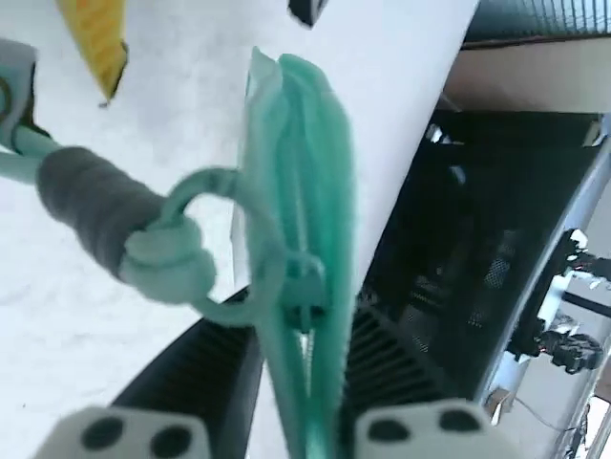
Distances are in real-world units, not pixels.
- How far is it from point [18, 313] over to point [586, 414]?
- 2.106 m.
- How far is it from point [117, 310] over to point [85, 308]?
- 0.024 m.
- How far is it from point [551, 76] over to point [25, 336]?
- 1.303 m.
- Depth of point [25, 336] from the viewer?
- 0.280 m.
